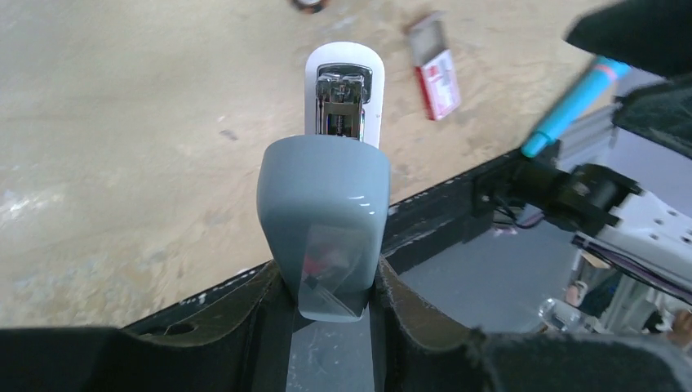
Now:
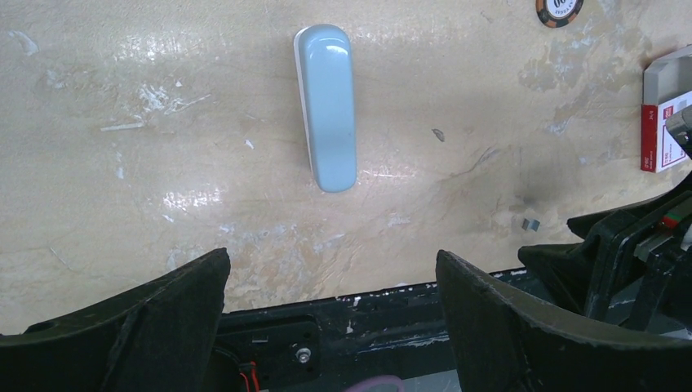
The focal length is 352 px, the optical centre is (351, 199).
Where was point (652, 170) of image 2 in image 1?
[433, 119]
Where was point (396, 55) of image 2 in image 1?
[152, 70]
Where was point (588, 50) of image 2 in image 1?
[352, 27]
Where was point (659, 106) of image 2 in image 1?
[423, 67]
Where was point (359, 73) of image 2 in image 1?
[117, 97]
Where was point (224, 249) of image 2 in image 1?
moved
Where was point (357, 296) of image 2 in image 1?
[201, 294]
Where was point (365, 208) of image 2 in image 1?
[179, 218]
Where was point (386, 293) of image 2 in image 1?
[229, 282]
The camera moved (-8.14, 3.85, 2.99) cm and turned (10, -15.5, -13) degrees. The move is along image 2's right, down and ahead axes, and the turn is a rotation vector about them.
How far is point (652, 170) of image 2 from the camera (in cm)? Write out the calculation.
In image 1: (433, 119)
Lens distortion: small
Corrected for the turn = (433, 119) rotated by (-10, 15.5, 13) degrees = (550, 210)
Parallax in x = 550 - 652 = -102 px
Pixels from centre = 550 - 351 = 199 px
Depth = (focal length * move right - pixels from centre * move ahead) / parallax = (352 * (-8.14) - 199 * 2.99) / (-102) = (-2865.28 - 595.01) / (-102) = -3460.29 / (-102) = 33.9 cm
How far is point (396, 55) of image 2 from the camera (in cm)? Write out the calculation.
In image 1: (152, 70)
Lens distortion: small
Corrected for the turn = (152, 70) rotated by (-10, 15.5, 13) degrees = (291, 119)
Parallax in x = 291 - 396 = -105 px
Pixels from centre = 291 - 351 = -60 px
Depth = (focal length * move right - pixels from centre * move ahead) / parallax = (352 * (-8.14) - (-60) * 2.99) / (-105) = (-2865.28 - (-179.4)) / (-105) = -2685.88 / (-105) = 25.6 cm
